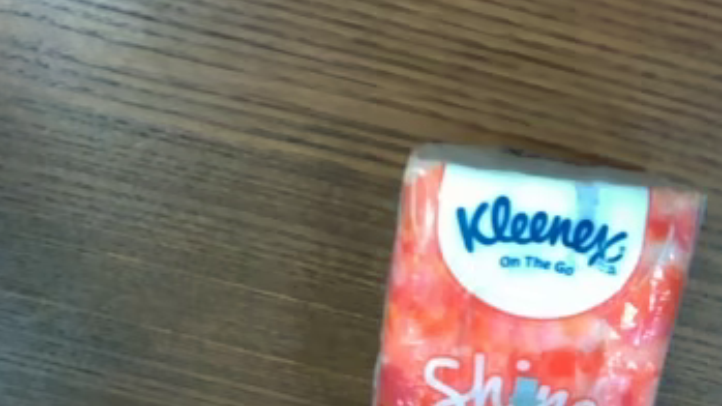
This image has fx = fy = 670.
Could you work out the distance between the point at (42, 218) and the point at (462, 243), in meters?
Roughly 0.095 m.

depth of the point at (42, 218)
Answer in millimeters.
Roughly 150 mm.

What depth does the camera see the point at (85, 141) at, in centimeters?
Roughly 14.7 cm.

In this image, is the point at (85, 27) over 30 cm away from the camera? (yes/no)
No.

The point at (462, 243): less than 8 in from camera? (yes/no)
Yes.

